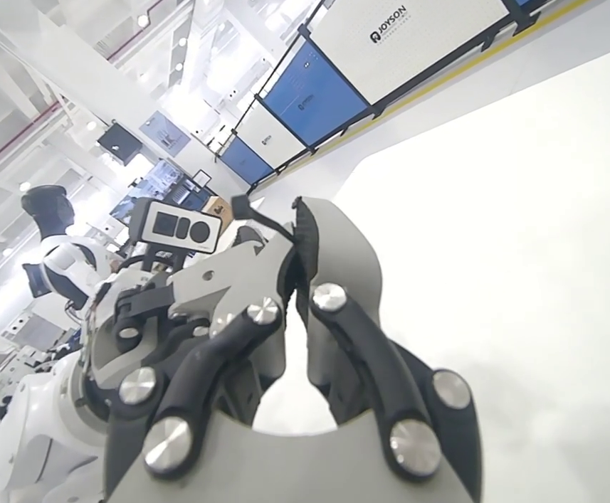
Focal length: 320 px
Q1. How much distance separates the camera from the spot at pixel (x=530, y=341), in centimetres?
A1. 22.6 centimetres

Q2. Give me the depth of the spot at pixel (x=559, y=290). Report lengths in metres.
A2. 0.227 metres

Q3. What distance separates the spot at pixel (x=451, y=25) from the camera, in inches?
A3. 84.9 inches

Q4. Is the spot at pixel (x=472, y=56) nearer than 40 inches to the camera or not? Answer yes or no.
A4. no

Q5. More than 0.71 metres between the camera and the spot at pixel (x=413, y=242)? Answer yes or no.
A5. no

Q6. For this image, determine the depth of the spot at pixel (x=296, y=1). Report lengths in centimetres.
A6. 527.6 centimetres

